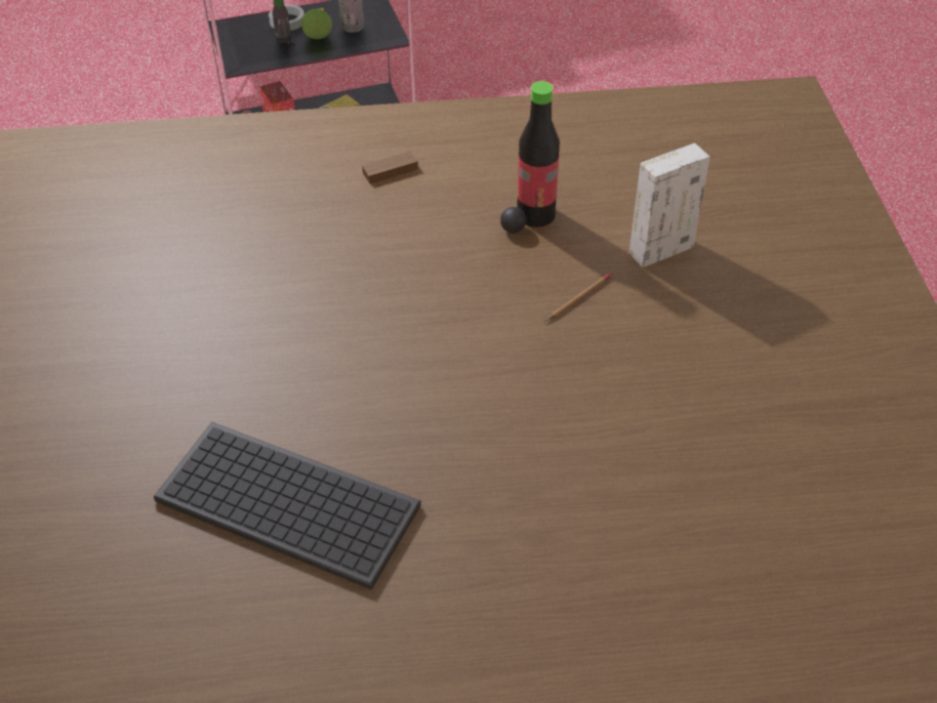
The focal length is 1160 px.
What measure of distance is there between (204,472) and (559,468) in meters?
0.44

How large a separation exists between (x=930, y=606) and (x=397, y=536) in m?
0.62

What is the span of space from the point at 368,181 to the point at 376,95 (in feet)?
5.67

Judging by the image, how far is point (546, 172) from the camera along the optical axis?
169.6 centimetres

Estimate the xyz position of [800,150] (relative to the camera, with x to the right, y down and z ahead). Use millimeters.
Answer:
(541, -327, 1894)

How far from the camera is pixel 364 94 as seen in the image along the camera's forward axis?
137.72 inches

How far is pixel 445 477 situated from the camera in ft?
4.77

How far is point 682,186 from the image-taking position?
1.63 m

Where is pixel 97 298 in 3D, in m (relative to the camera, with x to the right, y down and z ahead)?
(-0.534, -0.077, 1.674)

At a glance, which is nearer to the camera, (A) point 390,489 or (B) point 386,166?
(A) point 390,489

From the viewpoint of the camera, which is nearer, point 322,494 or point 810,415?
point 322,494

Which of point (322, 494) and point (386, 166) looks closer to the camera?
point (322, 494)

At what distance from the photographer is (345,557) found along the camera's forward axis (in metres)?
1.36

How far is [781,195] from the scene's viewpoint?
181.8cm

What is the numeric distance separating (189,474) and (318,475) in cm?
16.1

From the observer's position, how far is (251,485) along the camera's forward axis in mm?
1430

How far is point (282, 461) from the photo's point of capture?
1451 millimetres
